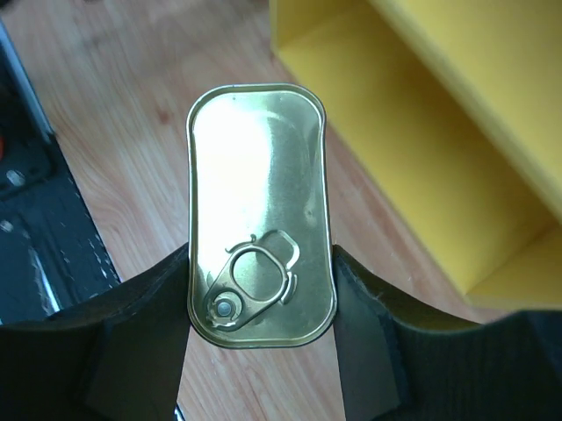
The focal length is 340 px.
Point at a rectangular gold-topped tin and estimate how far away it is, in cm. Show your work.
Location: (262, 289)
Endpoints: (254, 85), (263, 345)
Size in the image = √((263 − 254)² + (345 − 85)²) = 260 px
Real size ≈ 9.8 cm
Distance = focal length × real size / size in the image = 340 × 9.8 / 260 = 12.8 cm
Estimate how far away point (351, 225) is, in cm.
35.5
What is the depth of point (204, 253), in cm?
12.3
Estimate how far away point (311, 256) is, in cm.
12.2
